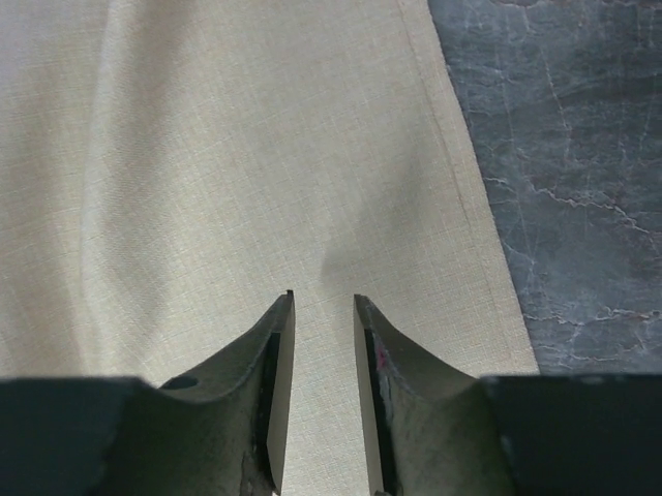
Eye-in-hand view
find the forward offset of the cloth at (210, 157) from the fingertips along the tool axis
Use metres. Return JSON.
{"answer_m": 0.061}

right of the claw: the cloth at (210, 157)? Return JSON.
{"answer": false}

